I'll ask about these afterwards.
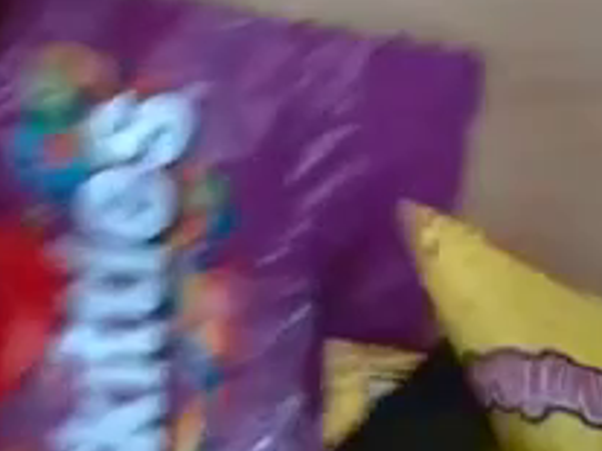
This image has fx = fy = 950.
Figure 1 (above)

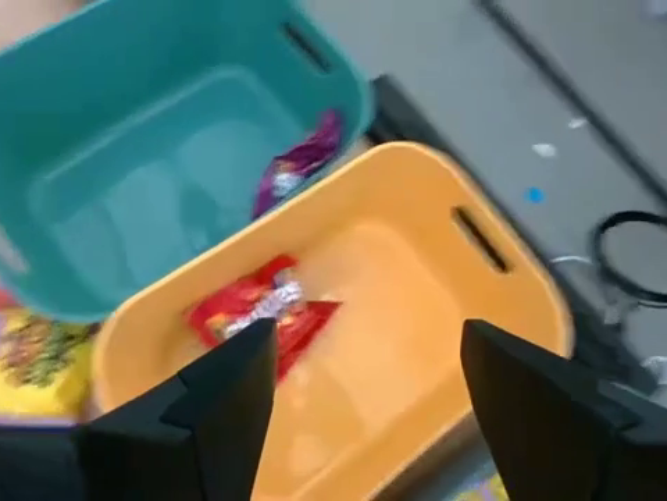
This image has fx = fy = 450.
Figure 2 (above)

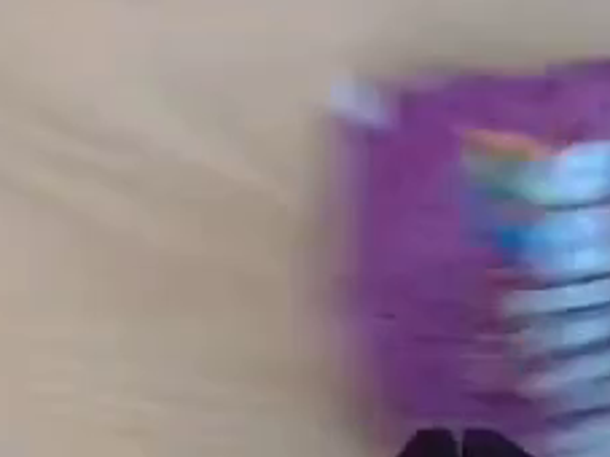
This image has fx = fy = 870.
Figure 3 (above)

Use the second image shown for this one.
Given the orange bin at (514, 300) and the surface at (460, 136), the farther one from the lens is the surface at (460, 136).
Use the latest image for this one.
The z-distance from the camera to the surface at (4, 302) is 5.8 inches.
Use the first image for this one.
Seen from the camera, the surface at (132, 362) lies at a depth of 4.7 inches.
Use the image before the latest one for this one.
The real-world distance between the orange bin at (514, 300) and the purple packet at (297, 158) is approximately 5.8 inches.
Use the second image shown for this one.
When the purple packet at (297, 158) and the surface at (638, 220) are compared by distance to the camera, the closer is the purple packet at (297, 158).
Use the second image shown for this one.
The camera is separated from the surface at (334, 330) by 11.2 inches.
